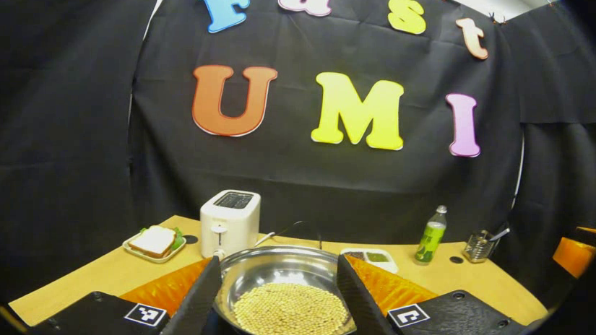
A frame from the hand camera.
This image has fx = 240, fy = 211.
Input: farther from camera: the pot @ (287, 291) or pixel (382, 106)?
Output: Farther: pixel (382, 106)
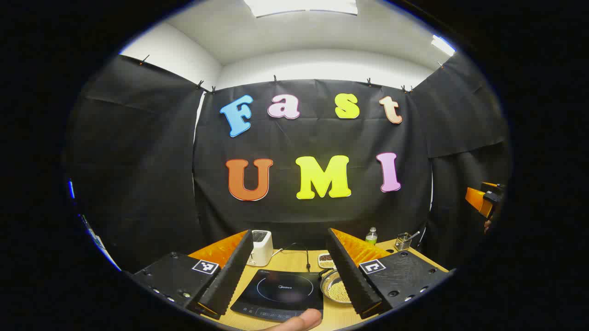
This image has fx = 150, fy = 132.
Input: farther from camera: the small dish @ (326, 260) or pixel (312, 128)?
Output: Farther: pixel (312, 128)
